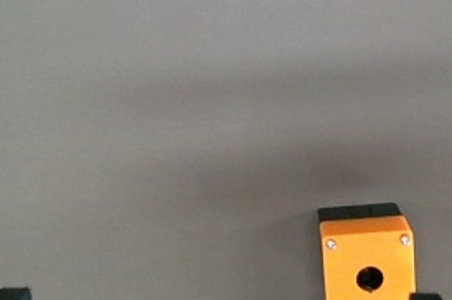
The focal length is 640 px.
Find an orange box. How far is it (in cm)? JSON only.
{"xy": [365, 239], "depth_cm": 50.7}
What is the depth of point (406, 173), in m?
0.560
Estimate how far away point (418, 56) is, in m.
0.542
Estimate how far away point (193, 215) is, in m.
0.569
